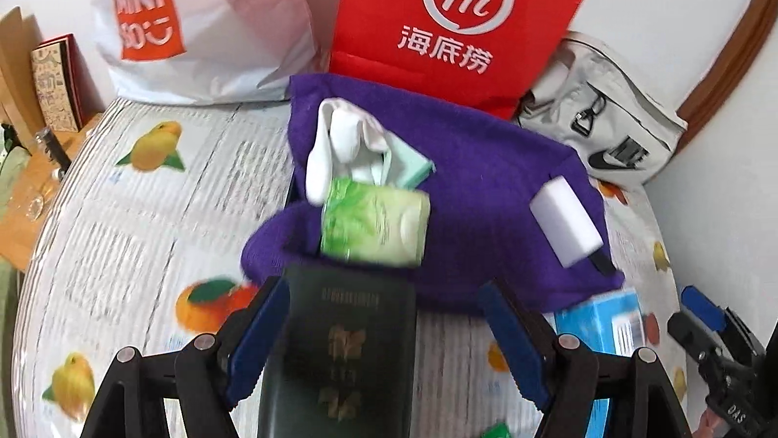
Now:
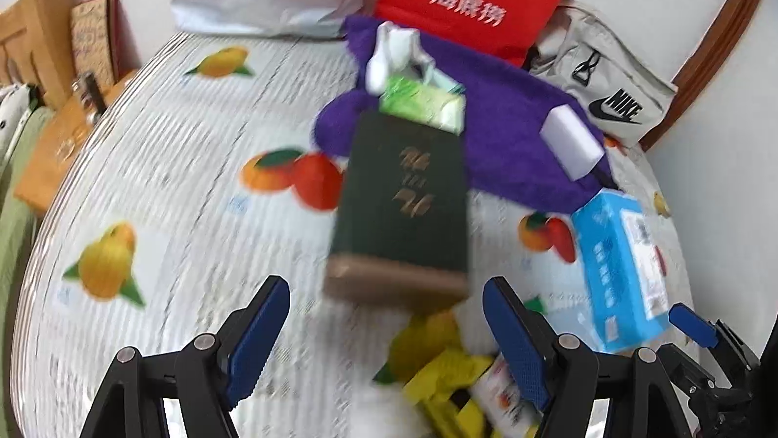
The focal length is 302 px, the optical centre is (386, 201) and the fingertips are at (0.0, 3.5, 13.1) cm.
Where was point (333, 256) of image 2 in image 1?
out of view
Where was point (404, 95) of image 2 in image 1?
[351, 207]
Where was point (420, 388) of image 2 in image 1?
out of view
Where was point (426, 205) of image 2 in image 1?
[354, 408]
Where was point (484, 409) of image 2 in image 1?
out of view
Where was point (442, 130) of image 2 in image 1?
[394, 269]
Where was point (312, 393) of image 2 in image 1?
out of view
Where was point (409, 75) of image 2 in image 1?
[364, 165]
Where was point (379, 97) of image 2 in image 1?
[321, 209]
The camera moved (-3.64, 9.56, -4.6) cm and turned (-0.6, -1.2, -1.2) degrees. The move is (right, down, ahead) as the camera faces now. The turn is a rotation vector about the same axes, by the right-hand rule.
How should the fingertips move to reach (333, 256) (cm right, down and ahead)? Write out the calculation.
In image 1: out of view, so can't triangulate
Depth by eye: about 14.7 cm
Right of the camera = (x - centre x) * depth / focal length = (333 - 386) * 14.7 / 302 = -2.6 cm
Down from the camera = (y - centre y) * depth / focal length = (256 - 201) * 14.7 / 302 = 2.7 cm
Offset = (right, down, depth) - fingertips = (-2.6, 2.7, 14.7) - (0.0, 3.5, 13.1) = (-2.6, -0.8, 1.6) cm
Between the fingers? no
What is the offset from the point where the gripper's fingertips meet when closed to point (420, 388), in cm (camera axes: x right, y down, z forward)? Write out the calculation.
In image 1: out of view, so can't triangulate
Depth by eye: about 14.3 cm
Right of the camera: about 1.9 cm
Down from the camera: about 10.3 cm
Offset = (right, down, depth) - fingertips = (1.9, 10.3, 14.3) - (0.0, 3.5, 13.1) = (1.9, 6.8, 1.2) cm
Between the fingers? no
